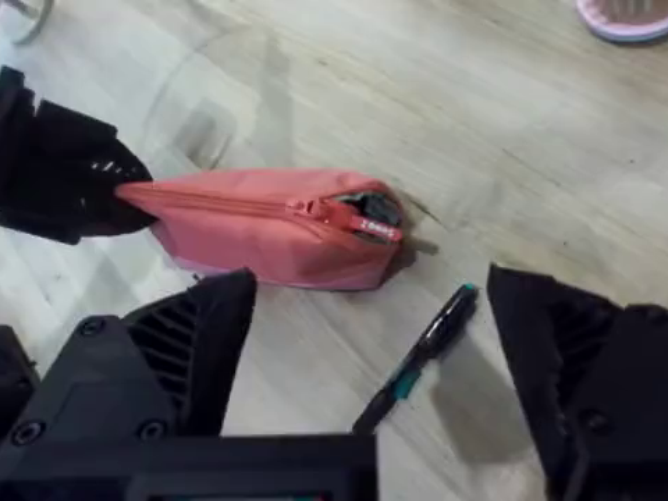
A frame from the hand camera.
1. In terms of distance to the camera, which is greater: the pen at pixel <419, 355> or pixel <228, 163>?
Pixel <228, 163>
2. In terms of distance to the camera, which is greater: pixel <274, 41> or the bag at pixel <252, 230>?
Pixel <274, 41>
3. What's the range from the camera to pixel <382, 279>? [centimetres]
About 37.5 cm
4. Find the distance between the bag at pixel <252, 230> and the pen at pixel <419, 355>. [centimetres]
About 13.9 cm
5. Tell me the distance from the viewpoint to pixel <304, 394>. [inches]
About 15.4 in
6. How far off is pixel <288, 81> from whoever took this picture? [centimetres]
About 46.5 cm
